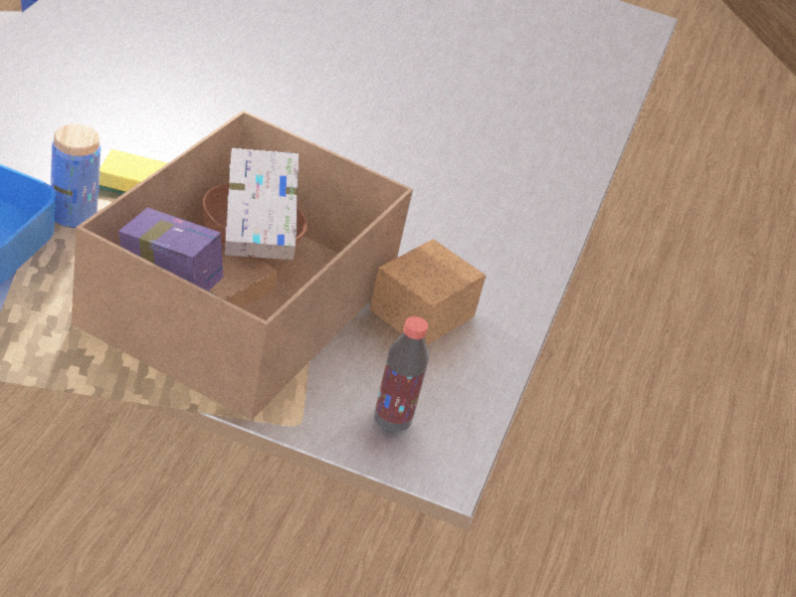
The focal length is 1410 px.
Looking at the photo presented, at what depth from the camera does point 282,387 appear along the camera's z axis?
76.50 inches

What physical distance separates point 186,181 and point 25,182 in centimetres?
24.7

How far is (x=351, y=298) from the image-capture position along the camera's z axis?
6.709 feet

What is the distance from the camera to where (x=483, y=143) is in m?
2.538

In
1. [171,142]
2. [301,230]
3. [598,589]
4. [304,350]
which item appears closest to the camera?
[304,350]

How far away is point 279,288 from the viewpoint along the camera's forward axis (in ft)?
6.925

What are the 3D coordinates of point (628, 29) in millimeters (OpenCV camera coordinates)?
(488, -571, 2999)

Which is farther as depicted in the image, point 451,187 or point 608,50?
point 608,50

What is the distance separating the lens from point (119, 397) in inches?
73.92

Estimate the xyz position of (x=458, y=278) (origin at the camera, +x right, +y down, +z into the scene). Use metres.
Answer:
(0.089, -0.030, 2.079)

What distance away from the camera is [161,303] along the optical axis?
185.9cm

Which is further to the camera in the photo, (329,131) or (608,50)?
(608,50)

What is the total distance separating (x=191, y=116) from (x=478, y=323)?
66.0cm

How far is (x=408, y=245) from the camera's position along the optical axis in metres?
2.260

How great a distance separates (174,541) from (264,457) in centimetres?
29.1

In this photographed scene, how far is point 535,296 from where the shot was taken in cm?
221.8

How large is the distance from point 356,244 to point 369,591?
930 mm
